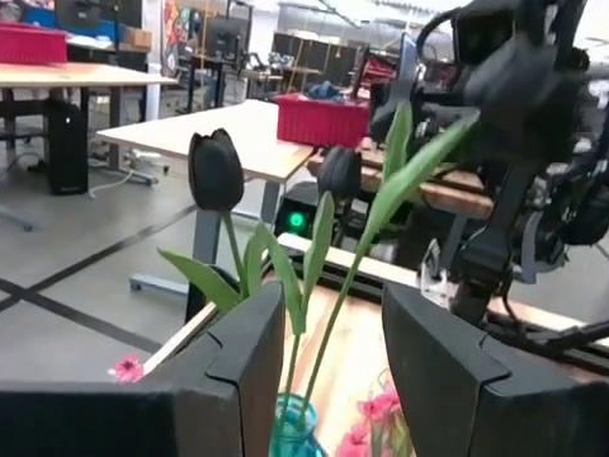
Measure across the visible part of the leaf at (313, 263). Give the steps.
Physical size ≈ 9.0 cm
Edges: (302, 306), (331, 197)
Apparent size = sqrt((331 - 302)^2 + (306 - 197)^2) = 113 px
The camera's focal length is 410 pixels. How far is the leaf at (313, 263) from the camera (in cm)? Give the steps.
Depth = focal length * physical size / apparent size = 410 * 9.0 / 113 = 32.7 cm
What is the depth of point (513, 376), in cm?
6.1
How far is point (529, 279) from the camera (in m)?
1.71
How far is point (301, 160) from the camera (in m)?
1.74
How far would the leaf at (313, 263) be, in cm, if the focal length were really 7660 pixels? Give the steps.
Depth = focal length * physical size / apparent size = 7660 * 9.0 / 113 = 610.1 cm
